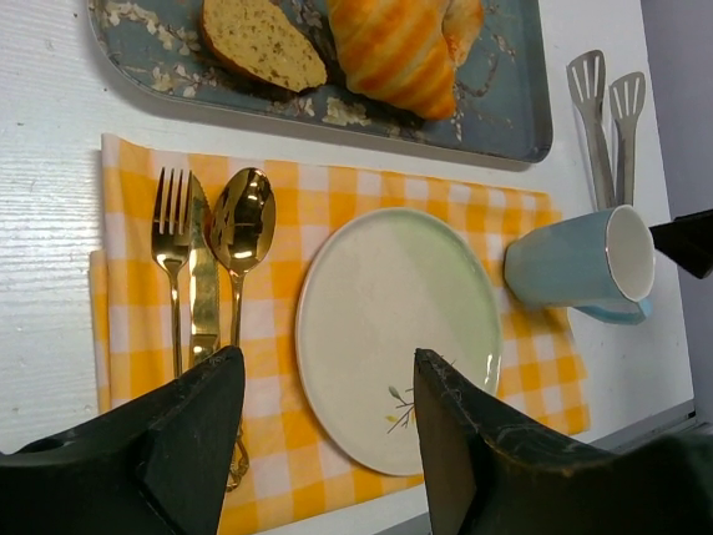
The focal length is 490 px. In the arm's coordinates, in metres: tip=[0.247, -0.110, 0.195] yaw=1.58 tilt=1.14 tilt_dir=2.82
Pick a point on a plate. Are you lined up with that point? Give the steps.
Plate: pixel (397, 331)
Going straight down, the gripper lands at: (165, 368)
Gap right in the image ≈ 0.177 m
Gap up in the image ≈ 0.031 m
Image right, in the arm's axes = (cos(yaw), sin(yaw)) = (cos(1.58), sin(1.58)) = (-0.009, 1.000)
Image up, in the arm's axes = (-sin(yaw), cos(yaw)) = (-1.000, -0.009)
Move = gap right × image right + gap up × image up = 0.177 × (-0.009, 1.000) + 0.031 × (-1.000, -0.009) = (-0.033, 0.177) m
Target = tip + move = (0.247, -0.110) + (-0.033, 0.177) = (0.214, 0.067) m
Length of the move = √((-0.033)² + 0.177²) = 0.180 m
Lined up (within 0.02 m)? 0.180 ≥ 0.02, so no
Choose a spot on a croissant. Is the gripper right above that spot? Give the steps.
Croissant: pixel (393, 44)
Going straight down, the gripper lands at: (165, 368)
Gap right in the image ≈ 0.124 m
Gap up in the image ≈ 0.225 m
Image right, in the arm's axes = (cos(yaw), sin(yaw)) = (cos(1.58), sin(1.58)) = (-0.009, 1.000)
Image up, in the arm's axes = (-sin(yaw), cos(yaw)) = (-1.000, -0.009)
Move = gap right × image right + gap up × image up = 0.124 × (-0.009, 1.000) + 0.225 × (-1.000, -0.009) = (-0.226, 0.122) m
Target = tip + move = (0.247, -0.110) + (-0.226, 0.122) = (0.021, 0.012) m
Length of the move = √((-0.226)² + 0.122²) = 0.257 m
Lined up (within 0.02 m)? 0.257 ≥ 0.02, so no
